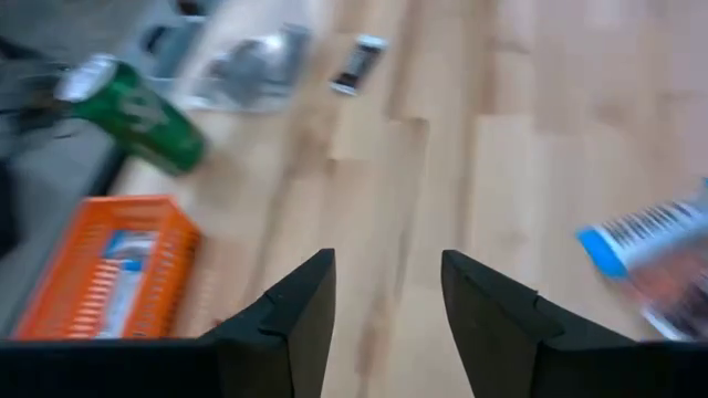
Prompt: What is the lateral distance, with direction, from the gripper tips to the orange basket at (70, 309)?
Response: 26.5 cm left, roughly.

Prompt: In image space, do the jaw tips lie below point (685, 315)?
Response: No.

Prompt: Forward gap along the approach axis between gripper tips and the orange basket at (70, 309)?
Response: I'd say 16.5 cm.

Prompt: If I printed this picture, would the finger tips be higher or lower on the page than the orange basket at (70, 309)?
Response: The finger tips are higher in the picture.

